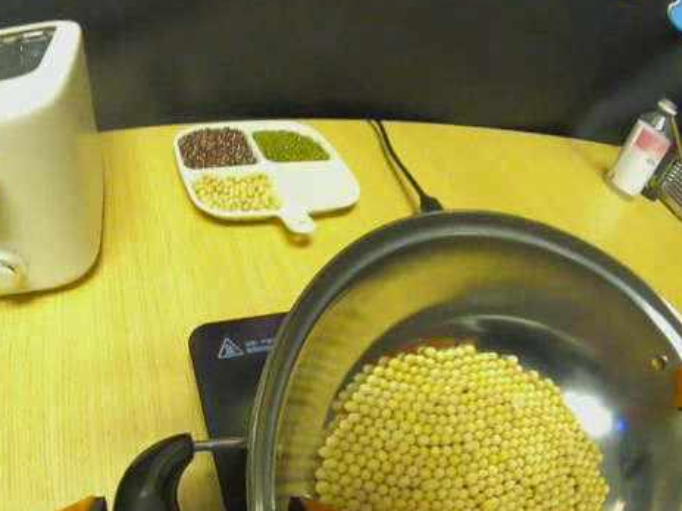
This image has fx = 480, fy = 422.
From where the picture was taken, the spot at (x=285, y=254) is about 35.3cm away.
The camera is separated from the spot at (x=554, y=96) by 61.9cm.
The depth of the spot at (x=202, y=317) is 28.9cm.
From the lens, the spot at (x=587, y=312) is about 24.7cm away.
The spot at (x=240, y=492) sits 17.5cm from the camera.
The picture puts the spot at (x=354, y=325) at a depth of 20.4cm.
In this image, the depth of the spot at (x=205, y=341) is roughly 22.7cm.
